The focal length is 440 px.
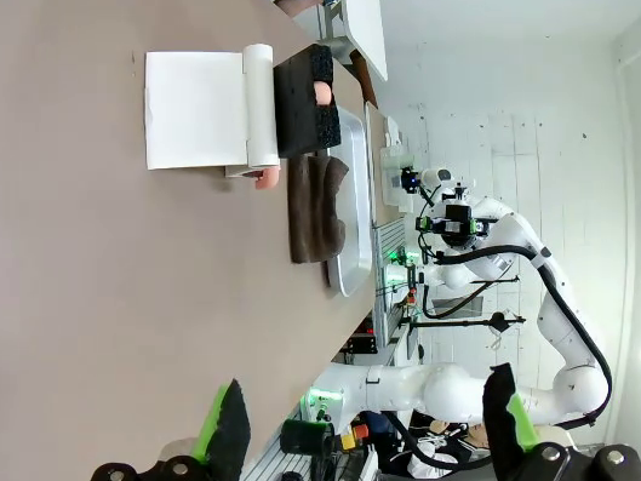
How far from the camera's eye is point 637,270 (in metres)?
3.085

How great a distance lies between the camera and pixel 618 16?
2466 mm

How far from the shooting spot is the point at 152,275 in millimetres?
343

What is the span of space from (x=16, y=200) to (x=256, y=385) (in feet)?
1.201

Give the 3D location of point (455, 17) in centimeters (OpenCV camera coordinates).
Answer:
(109.2, -183.1, 317.7)

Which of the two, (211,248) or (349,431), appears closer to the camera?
(211,248)

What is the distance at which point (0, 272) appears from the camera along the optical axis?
0.207m

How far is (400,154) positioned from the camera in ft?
8.476

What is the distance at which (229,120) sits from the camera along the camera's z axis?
0.363 m

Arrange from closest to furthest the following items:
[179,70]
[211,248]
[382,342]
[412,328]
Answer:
1. [179,70]
2. [211,248]
3. [382,342]
4. [412,328]

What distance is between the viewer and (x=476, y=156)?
11.904ft

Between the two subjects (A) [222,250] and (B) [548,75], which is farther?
(B) [548,75]

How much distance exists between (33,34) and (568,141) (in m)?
3.949

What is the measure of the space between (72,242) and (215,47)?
0.280 meters

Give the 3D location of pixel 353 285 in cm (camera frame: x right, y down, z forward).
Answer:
(6.5, 8.9, 87.2)

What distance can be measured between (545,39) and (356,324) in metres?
3.540

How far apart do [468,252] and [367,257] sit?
23.4cm

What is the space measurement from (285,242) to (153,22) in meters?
0.351

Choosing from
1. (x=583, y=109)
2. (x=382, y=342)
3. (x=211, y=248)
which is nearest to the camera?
(x=211, y=248)

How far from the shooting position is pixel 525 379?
12.145ft

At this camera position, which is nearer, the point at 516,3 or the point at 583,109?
the point at 516,3

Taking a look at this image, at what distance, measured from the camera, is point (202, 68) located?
35.2 centimetres

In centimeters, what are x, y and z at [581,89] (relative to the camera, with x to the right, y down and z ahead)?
(225.2, -132.4, 320.1)
